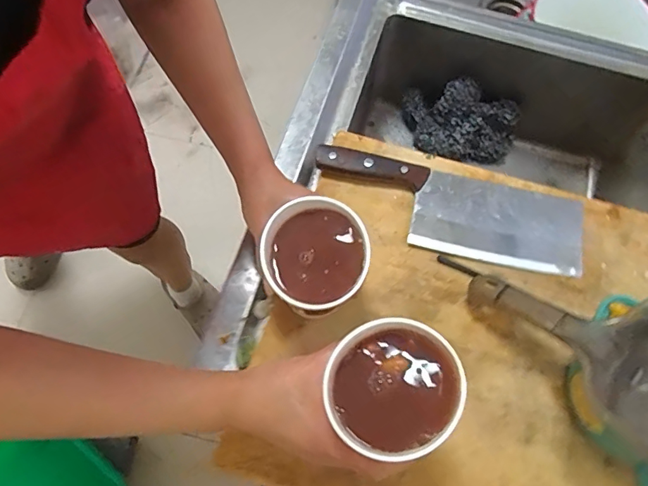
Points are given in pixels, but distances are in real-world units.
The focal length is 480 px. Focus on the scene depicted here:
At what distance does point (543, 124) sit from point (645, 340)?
1.477ft

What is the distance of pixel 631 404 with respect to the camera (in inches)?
15.99

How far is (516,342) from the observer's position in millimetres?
481

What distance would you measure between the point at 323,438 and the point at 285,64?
1.734m

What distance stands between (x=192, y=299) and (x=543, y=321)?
37.70 inches

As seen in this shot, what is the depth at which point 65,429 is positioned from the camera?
31.9 centimetres

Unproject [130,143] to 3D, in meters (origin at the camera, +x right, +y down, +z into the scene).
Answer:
(-0.281, -0.144, 0.695)

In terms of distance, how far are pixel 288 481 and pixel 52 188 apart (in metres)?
0.521

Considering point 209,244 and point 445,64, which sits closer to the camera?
point 445,64

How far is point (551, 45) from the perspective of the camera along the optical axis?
655 millimetres

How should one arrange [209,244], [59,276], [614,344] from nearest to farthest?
[614,344] → [59,276] → [209,244]

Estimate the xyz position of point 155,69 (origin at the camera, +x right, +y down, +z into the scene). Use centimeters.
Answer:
(-51.2, -52.7, 145.3)

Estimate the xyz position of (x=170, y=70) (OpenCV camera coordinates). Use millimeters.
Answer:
(-148, -166, 462)

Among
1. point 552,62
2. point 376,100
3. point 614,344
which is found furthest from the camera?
point 376,100

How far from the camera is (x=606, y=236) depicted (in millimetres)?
532

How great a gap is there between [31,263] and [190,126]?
580 millimetres

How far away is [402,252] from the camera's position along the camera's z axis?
1.718ft

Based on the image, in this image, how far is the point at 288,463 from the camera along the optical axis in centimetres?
42.5

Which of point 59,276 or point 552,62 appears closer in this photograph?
point 552,62

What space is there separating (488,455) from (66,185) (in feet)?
2.089

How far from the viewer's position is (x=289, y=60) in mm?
1845

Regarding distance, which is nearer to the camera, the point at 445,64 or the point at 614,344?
the point at 614,344

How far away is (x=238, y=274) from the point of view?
51.5cm
